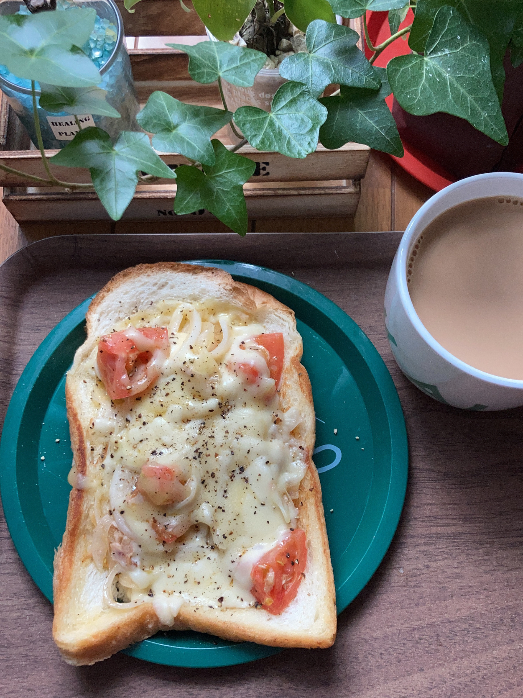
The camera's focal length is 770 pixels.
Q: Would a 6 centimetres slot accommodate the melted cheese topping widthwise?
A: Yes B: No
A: B: No
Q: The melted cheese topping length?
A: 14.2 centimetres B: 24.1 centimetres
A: A: 14.2 centimetres
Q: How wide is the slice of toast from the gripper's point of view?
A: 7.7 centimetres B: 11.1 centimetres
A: B: 11.1 centimetres
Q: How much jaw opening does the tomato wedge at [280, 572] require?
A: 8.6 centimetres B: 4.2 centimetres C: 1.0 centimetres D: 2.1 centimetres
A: D: 2.1 centimetres
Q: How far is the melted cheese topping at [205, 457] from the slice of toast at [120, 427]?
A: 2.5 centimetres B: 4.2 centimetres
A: B: 4.2 centimetres
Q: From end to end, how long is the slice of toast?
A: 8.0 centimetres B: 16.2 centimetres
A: B: 16.2 centimetres
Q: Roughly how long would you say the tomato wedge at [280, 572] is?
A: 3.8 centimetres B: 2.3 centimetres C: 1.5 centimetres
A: A: 3.8 centimetres
